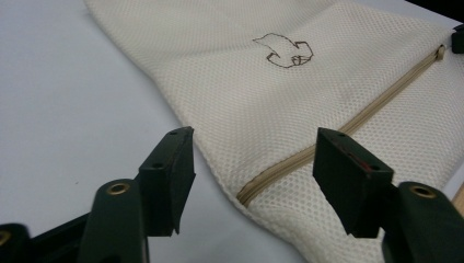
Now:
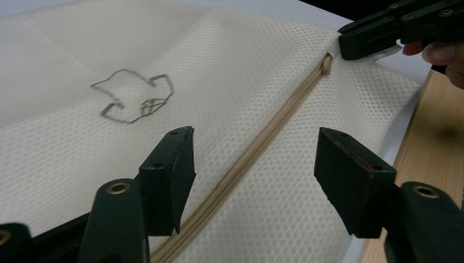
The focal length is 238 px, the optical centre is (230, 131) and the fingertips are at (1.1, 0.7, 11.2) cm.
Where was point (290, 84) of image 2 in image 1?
[410, 61]
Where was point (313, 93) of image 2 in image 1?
[428, 70]
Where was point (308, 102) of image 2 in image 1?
[423, 76]
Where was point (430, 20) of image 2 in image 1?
out of view
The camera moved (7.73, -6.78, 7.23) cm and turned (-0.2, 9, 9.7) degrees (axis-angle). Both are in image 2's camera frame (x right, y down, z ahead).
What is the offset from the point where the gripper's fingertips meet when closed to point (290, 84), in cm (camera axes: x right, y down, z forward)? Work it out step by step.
In image 1: (410, 61)
Lens distortion: small
Without the rotation = (410, 61) rotated by (0.2, -9, -9.7) degrees = (345, 43)
Parallax in x = 345 - 290 = 55 px
Pixels from centre = 345 - 230 = 115 px
Depth = (focal length · move right - pixels from centre · move ahead) / parallax = (238 · 7.73 - 115 · 7.23) / 55 = (1839.74 - 831.45) / 55 = 1008.29 / 55 = 18.3 cm
Right of the camera = (x - centre x) · depth / focal length = (290 - 230) · 18.3 / 238 = 4.6 cm
Down from the camera = (y - centre y) · depth / focal length = (84 - 131) · 18.3 / 238 = -3.6 cm
Offset = (right, down, depth) - fingertips = (4.6, -3.6, 18.3) - (1.1, 0.7, 11.2) = (3.5, -4.3, 7.1) cm
Would the fingertips close on that exact spot? no
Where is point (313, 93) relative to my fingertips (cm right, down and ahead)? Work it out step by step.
In image 1: (428, 70)
Lens distortion: small
Without the rotation = (428, 70) rotated by (0.2, -9, -9.7) degrees = (361, 49)
Parallax in x = 361 - 313 = 48 px
Pixels from centre = 361 - 230 = 131 px
Depth = (focal length · move right - pixels from centre · move ahead) / parallax = (238 · 7.73 - 131 · 7.23) / 48 = (1839.74 - 947.13) / 48 = 892.61 / 48 = 18.6 cm
Right of the camera = (x - centre x) · depth / focal length = (313 - 230) · 18.6 / 238 = 6.5 cm
Down from the camera = (y - centre y) · depth / focal length = (93 - 131) · 18.6 / 238 = -3.0 cm
Offset = (right, down, depth) - fingertips = (6.5, -3.0, 18.6) - (1.1, 0.7, 11.2) = (5.4, -3.7, 7.4) cm
Would the fingertips close on that exact spot? no
